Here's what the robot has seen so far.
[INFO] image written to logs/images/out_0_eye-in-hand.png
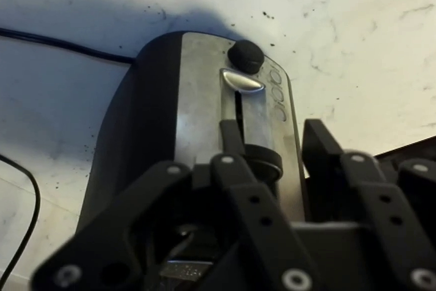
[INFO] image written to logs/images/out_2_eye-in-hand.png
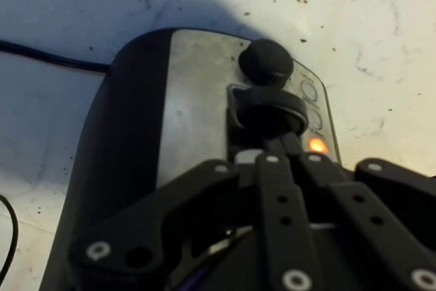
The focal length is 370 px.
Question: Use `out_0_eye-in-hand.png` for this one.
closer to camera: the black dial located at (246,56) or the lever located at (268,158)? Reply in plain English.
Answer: The lever is closest.

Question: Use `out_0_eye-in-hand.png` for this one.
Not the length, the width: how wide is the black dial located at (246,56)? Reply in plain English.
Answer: About 28 millimetres, judging by the image.

